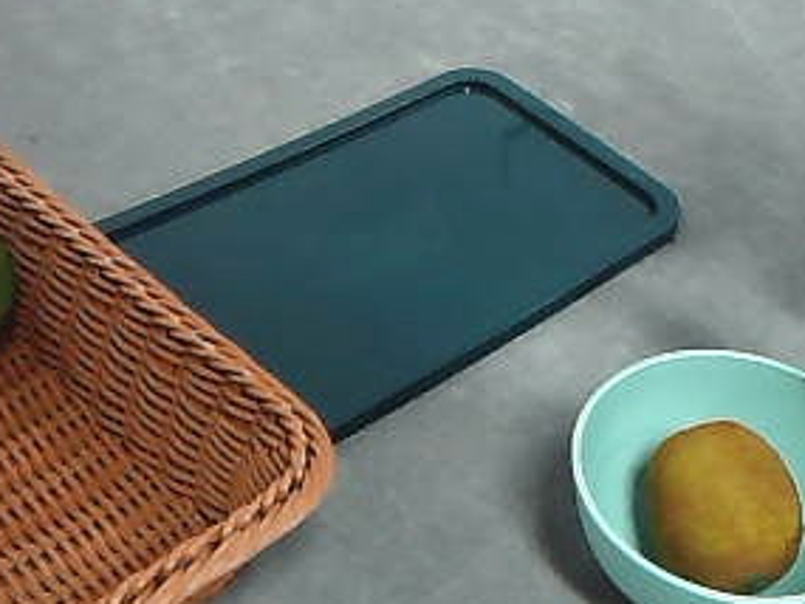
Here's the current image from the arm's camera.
If a grasp were aimed at the exact centre of this view, on which side of the orange-brown fruit near (724, 503) would the gripper close, left or right?
=> left
Should a planner that only sees the right half of the picture be able to grasp the orange-brown fruit near (724, 503)?
=> yes
